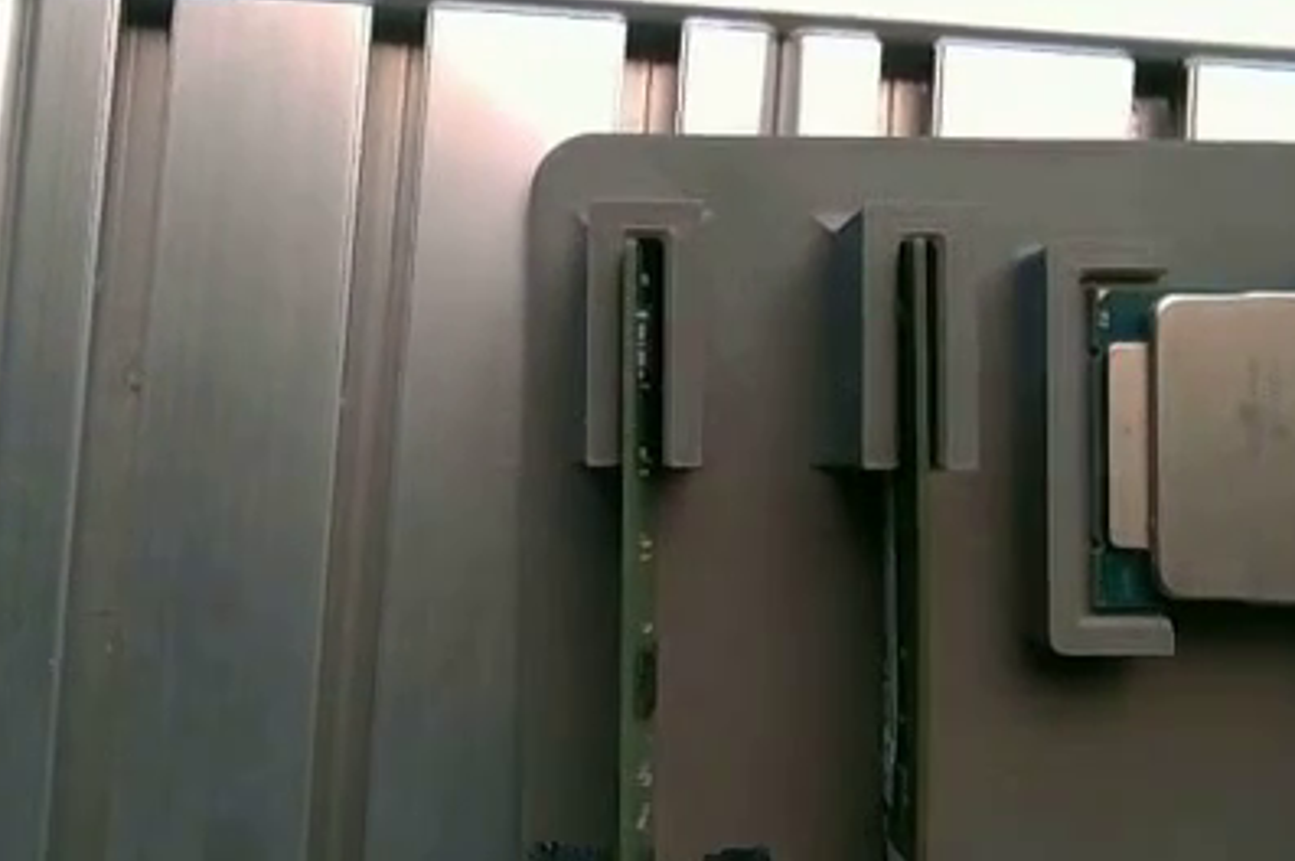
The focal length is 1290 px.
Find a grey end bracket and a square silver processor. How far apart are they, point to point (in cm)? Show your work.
Grey end bracket: at (670, 223), depth ≈ 17.0 cm
Square silver processor: at (1286, 396), depth ≈ 17.6 cm
Gap in the image plane ≈ 8.9 cm
Depth gap = 17.6 - 17.0 = 0.6 cm
Total distance = √(gap in the image plane² + depth gap²) = √(8.9² + 0.6²) = 8.9 cm
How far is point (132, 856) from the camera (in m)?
0.19
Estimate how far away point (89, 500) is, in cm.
19.7
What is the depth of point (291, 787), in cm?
19.5
